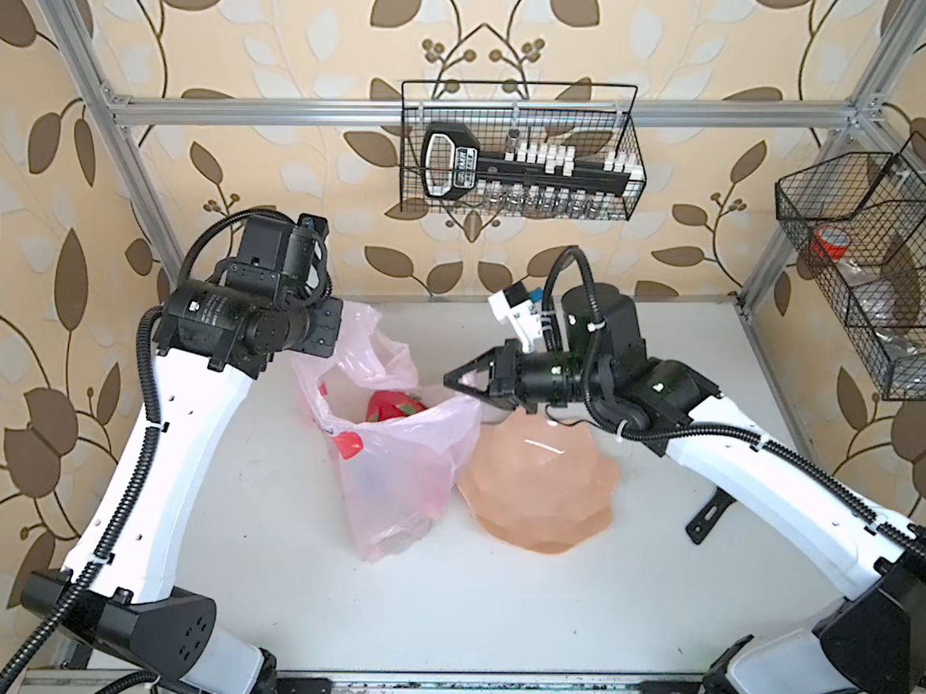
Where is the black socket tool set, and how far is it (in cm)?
(453, 162), 85.0 cm
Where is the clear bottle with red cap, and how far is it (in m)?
(877, 293), 0.803 m
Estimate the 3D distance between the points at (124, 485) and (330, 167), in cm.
74.2
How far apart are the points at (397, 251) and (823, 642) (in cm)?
91.8
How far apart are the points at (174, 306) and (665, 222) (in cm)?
94.4
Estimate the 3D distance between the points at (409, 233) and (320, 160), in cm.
21.8
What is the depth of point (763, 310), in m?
1.234
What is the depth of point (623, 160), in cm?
82.4
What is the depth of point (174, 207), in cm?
109.2
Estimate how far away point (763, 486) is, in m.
0.477
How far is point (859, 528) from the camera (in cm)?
44.2
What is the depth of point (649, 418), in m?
0.539
